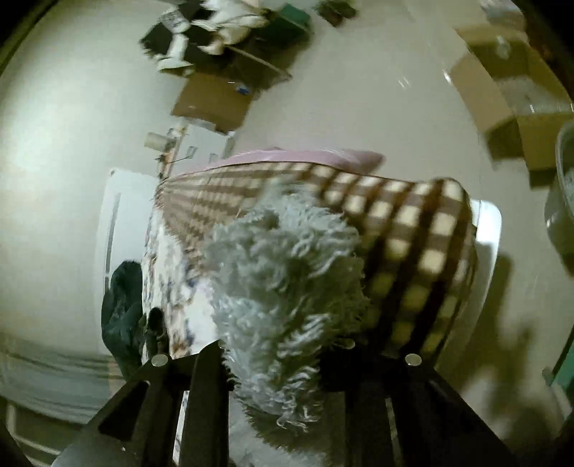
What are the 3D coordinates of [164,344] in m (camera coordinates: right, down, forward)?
(-0.288, 0.244, 0.454)

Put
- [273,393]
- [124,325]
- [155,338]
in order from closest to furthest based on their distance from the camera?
1. [273,393]
2. [155,338]
3. [124,325]

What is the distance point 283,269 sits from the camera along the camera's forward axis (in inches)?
2.94

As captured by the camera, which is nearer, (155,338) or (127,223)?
(155,338)

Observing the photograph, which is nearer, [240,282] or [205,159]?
[240,282]

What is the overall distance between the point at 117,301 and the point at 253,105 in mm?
2144

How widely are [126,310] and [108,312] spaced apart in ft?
1.074

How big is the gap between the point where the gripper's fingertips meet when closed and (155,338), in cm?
51.4

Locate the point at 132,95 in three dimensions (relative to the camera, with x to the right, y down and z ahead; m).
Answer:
(-1.452, -1.444, 1.421)

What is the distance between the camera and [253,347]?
7.0 cm

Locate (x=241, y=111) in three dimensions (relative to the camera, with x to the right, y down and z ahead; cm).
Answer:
(-35.7, -116.0, 168.4)

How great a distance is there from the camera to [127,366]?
1199mm

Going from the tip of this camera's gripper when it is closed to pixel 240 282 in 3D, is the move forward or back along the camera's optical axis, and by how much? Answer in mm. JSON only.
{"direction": "back", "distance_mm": 53}

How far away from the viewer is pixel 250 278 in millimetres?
75

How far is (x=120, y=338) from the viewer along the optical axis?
1.197 m

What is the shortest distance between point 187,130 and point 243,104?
542 millimetres

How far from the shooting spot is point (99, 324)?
1697 mm

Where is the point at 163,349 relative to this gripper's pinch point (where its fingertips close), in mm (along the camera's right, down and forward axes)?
(-292, 219, 320)

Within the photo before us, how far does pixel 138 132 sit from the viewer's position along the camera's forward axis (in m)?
1.583

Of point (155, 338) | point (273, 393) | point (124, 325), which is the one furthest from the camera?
point (124, 325)

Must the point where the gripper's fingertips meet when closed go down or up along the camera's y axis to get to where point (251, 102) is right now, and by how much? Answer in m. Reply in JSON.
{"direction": "up", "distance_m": 1.307}

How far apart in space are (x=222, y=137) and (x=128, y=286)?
1.505 metres

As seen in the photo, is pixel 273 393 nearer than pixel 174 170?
Yes

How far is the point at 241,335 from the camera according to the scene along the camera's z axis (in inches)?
2.84

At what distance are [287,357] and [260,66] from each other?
7.227ft

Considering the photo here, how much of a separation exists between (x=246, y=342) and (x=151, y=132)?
2.274 metres

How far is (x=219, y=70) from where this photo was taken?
1.399 metres
